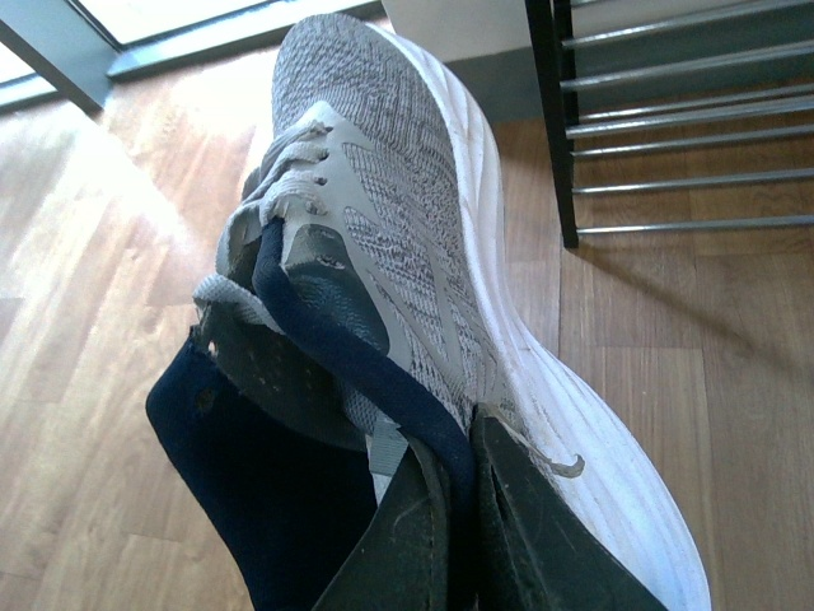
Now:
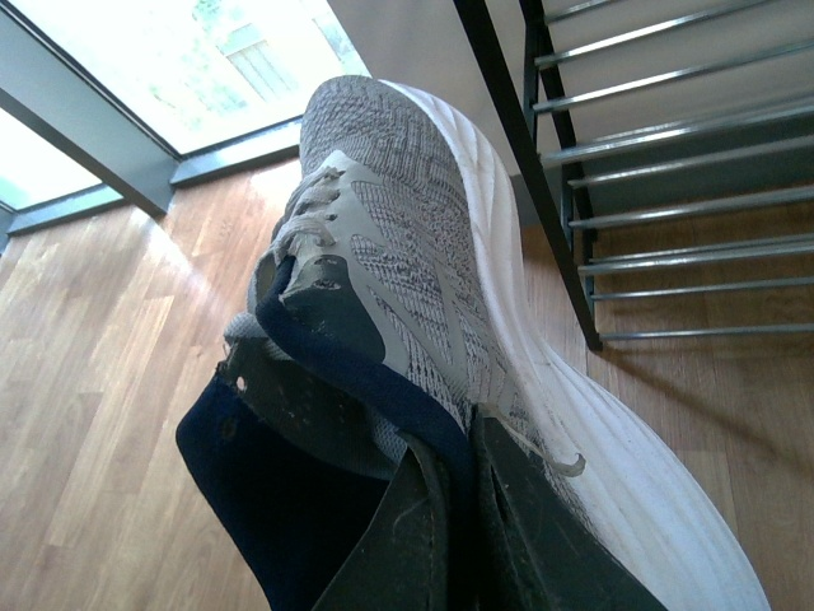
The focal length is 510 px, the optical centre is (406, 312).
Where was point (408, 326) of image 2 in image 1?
moved
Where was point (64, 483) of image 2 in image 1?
out of view
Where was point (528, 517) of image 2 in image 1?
on the gripper
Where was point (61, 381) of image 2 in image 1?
out of view
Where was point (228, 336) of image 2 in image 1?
moved
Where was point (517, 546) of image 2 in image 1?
on the gripper
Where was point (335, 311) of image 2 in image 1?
moved
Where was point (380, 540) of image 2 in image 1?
on the gripper
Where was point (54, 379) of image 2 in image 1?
out of view
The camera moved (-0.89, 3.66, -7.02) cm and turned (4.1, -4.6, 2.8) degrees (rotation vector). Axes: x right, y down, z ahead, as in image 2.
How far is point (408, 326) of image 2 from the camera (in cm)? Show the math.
Match in image 1: it moved, so can't triangulate
Estimated depth ≈ 11.4 cm
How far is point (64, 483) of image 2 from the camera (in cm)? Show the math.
Match in image 1: out of view, so can't triangulate
Estimated depth ≈ 110.5 cm
